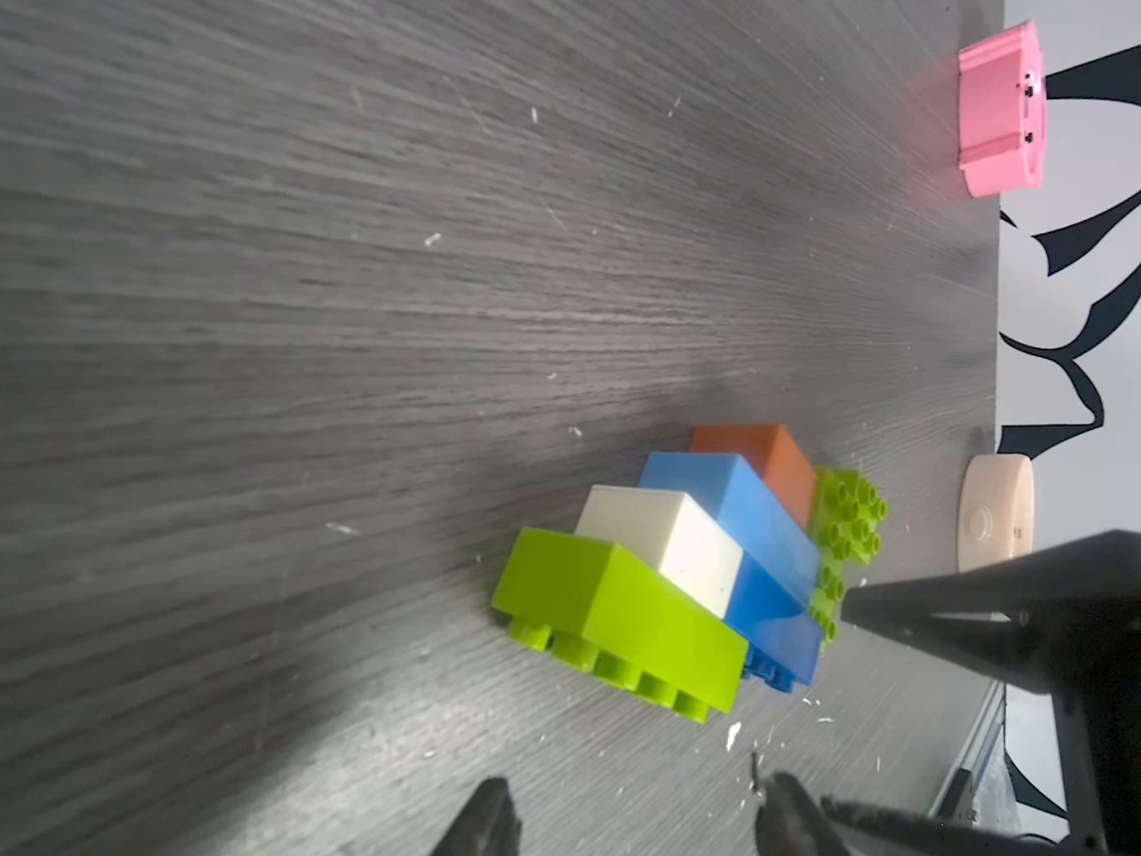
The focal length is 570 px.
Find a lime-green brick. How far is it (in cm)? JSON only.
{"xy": [592, 608], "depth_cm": 10.6}
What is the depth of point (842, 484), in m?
0.20
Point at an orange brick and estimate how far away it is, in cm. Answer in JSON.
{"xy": [762, 442], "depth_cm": 16.2}
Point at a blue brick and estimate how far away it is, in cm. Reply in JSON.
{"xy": [723, 481], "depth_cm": 13.9}
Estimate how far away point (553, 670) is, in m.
0.14
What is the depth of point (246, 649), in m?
0.09
